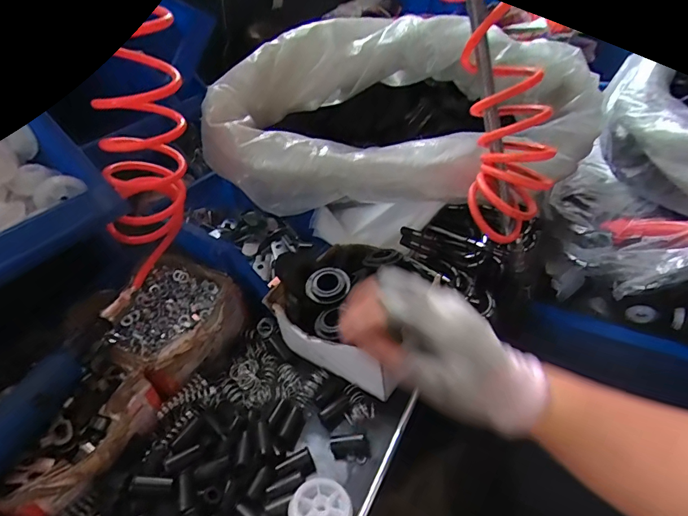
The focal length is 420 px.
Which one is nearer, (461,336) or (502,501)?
(461,336)

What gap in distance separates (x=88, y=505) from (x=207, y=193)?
453 mm

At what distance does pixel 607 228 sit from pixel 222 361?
51.1cm

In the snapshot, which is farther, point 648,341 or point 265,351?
point 648,341

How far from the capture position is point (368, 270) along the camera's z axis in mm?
452

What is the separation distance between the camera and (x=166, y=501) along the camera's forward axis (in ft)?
1.11

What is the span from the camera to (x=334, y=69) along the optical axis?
0.56 meters

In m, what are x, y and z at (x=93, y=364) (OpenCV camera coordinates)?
(-0.249, 0.106, 0.416)

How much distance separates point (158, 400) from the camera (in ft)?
1.36

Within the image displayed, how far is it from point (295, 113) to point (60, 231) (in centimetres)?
34.2

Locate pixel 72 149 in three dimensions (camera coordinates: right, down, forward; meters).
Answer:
(-0.284, -0.113, 0.435)

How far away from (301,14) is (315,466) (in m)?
1.39

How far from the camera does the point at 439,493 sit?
25.46 inches

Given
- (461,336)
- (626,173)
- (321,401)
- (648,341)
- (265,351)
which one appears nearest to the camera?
(461,336)

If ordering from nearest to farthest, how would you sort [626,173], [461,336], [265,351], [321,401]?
[461,336] → [321,401] → [265,351] → [626,173]

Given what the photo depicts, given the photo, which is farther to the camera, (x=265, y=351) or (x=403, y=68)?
(x=403, y=68)

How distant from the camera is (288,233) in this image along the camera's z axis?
0.60 meters

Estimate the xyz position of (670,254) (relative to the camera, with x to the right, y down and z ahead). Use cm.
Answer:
(38.8, -0.4, 49.4)

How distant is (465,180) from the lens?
48.7 centimetres

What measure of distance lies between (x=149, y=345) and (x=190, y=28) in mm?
576

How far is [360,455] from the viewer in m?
0.39

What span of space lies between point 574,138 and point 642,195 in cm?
13.3

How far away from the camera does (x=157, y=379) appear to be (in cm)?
42.8
